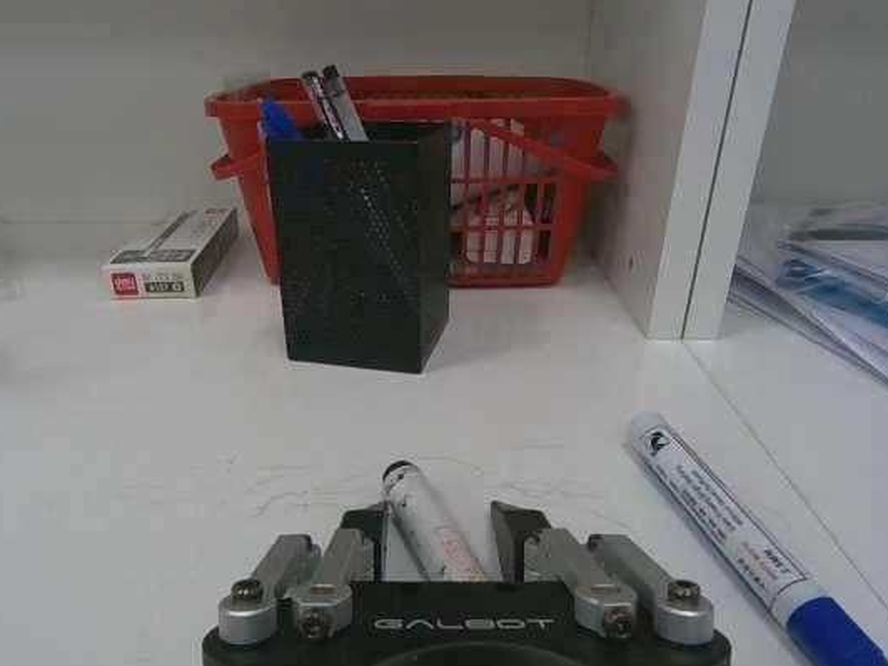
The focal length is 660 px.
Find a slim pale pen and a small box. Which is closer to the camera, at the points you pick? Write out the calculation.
Slim pale pen: pixel (421, 518), depth ~ 21.5 cm
Small box: pixel (169, 251), depth ~ 43.0 cm
Compare the depths: 21.5 < 43.0
Closer to the camera: slim pale pen
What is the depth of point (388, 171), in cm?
27.7
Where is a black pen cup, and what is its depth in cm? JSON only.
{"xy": [359, 247], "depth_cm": 29.5}
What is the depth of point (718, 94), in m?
0.298
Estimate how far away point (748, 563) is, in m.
0.195
